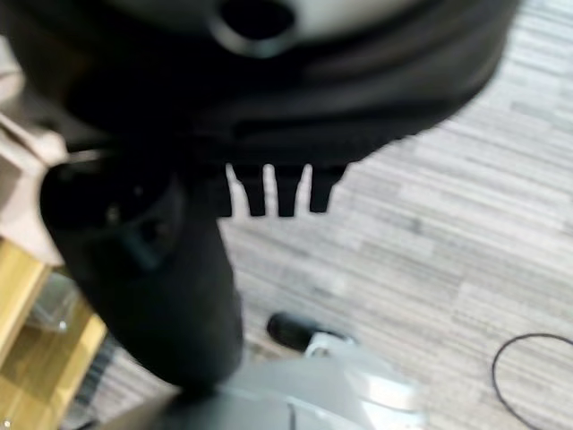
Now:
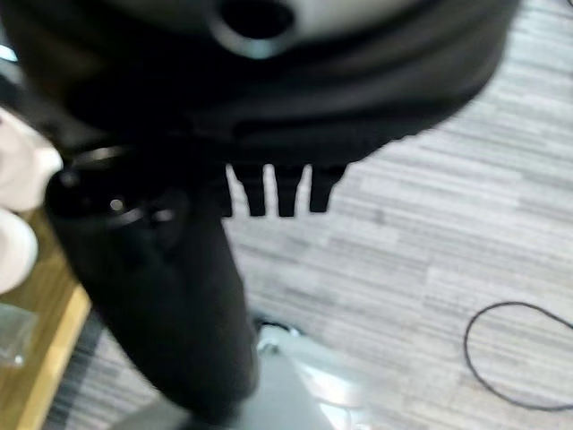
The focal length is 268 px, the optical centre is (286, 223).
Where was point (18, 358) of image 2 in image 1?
[62, 324]
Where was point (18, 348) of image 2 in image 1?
[62, 315]
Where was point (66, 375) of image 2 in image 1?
[101, 344]
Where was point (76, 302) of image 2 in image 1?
hidden
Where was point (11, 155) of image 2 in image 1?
hidden
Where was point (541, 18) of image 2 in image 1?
out of view
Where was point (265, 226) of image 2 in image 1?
[299, 223]
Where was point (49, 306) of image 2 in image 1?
hidden
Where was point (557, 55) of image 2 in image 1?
out of view
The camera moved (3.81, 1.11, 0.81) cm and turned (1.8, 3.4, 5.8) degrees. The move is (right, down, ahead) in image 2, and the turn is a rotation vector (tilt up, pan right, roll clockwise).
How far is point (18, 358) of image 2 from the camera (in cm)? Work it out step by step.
Match in image 1: (62, 324)
Lens distortion: too large to triangulate
Estimated depth: about 42.2 cm
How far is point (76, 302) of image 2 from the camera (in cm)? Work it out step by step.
Match in image 1: hidden, so can't triangulate
Estimated depth: about 44.9 cm
